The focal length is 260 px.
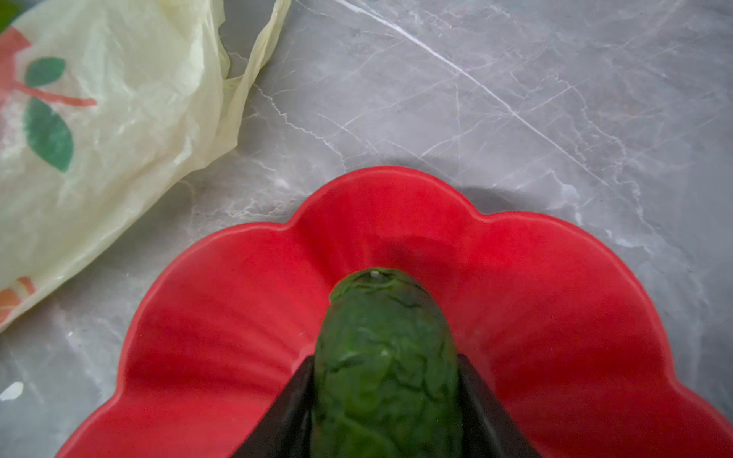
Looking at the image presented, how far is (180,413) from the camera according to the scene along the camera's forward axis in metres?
0.112

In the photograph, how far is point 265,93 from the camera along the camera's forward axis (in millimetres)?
197

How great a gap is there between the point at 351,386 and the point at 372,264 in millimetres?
76

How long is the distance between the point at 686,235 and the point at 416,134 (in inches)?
6.92

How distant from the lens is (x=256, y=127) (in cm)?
18.9

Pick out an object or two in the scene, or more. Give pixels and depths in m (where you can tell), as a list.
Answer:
- red flower-shaped plate (238,317): 0.127 m
- dark green avocado (386,357)

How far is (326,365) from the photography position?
7.5 cm

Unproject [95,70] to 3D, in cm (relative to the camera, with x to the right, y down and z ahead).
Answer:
(-9.9, -4.8, 8.8)

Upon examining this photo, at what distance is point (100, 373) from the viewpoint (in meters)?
0.147

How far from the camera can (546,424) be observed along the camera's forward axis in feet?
0.406

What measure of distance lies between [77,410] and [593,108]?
0.365m

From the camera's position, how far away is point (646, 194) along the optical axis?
0.163m

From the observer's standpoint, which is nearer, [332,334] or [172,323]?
[332,334]

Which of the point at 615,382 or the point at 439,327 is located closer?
the point at 439,327

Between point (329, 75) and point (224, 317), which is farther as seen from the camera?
point (329, 75)

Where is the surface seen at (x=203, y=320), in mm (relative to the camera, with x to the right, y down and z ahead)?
(-83, 43, 118)

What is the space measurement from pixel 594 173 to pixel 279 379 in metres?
0.226

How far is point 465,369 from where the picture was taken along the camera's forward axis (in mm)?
83
